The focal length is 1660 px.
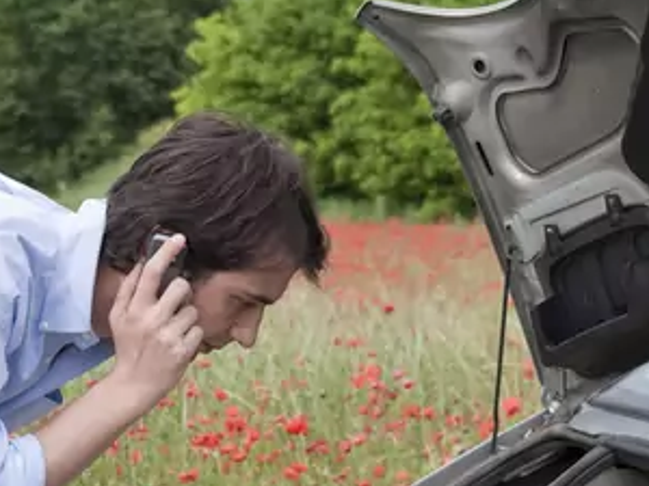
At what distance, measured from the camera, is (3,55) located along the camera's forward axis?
38791 millimetres

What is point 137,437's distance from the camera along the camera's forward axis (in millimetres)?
6022

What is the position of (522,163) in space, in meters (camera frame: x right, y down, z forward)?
(0.42, -0.17, 3.52)

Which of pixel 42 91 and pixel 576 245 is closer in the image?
pixel 576 245

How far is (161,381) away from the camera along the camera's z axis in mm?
2566

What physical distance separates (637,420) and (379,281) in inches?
250

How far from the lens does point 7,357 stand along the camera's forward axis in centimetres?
271

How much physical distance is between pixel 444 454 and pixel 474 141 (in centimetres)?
244

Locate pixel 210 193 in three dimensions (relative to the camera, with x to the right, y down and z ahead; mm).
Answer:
(-179, -78, 2632)

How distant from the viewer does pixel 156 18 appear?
134 feet

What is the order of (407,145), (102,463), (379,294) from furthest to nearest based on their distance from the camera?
(407,145)
(379,294)
(102,463)

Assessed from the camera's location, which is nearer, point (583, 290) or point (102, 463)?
point (583, 290)

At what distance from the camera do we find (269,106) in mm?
29315

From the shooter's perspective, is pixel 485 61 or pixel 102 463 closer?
pixel 485 61

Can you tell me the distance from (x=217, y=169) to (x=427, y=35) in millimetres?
927

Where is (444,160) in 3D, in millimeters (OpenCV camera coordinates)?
(1825, -1249, 25205)

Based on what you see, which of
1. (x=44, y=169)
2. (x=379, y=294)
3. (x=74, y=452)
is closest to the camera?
(x=74, y=452)

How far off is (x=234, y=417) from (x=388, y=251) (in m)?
6.87

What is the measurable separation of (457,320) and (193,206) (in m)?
5.64

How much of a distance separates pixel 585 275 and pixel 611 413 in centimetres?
30

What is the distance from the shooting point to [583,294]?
11.7 ft

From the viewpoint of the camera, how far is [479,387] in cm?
670

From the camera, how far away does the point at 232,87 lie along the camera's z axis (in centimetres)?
3014
